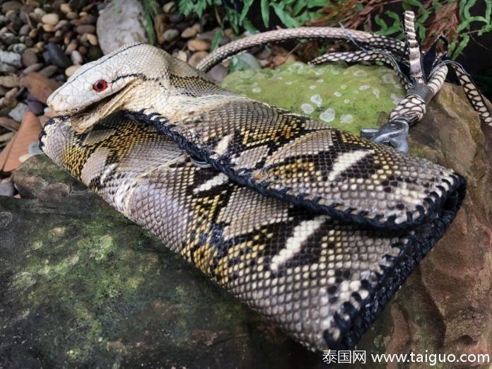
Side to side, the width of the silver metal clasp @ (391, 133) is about 18 millimeters.
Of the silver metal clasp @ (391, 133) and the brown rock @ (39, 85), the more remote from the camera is the brown rock.
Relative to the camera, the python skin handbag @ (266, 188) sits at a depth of 380 millimeters.
